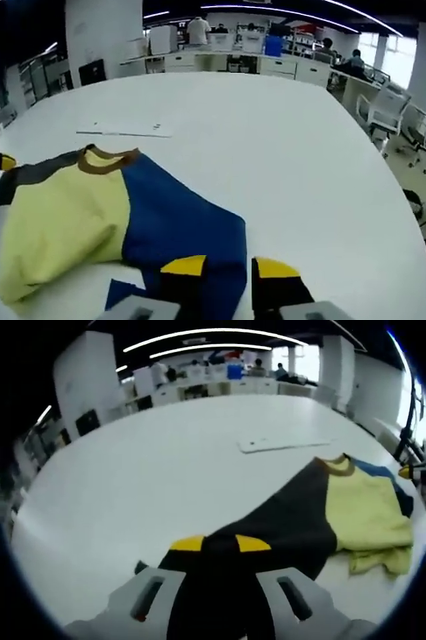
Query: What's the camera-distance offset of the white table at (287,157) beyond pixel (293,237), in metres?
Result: 0.102
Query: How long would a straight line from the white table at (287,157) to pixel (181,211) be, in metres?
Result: 0.177
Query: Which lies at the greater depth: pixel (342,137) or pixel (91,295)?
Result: pixel (342,137)
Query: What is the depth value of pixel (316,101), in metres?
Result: 0.498
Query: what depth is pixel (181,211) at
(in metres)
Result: 0.189
